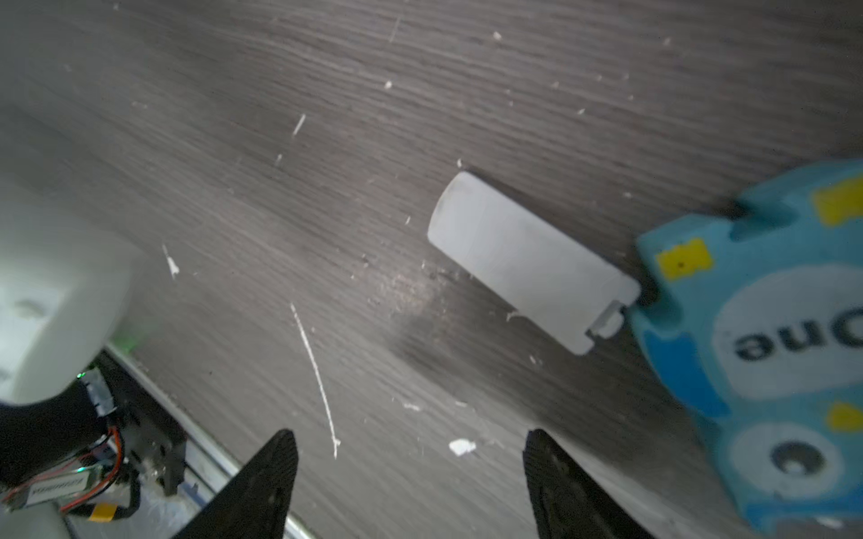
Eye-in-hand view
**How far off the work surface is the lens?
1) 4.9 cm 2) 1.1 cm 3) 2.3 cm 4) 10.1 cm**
4) 10.1 cm

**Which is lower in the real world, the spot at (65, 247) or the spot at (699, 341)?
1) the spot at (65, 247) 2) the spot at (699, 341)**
2) the spot at (699, 341)

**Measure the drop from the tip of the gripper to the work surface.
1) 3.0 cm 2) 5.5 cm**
1) 3.0 cm

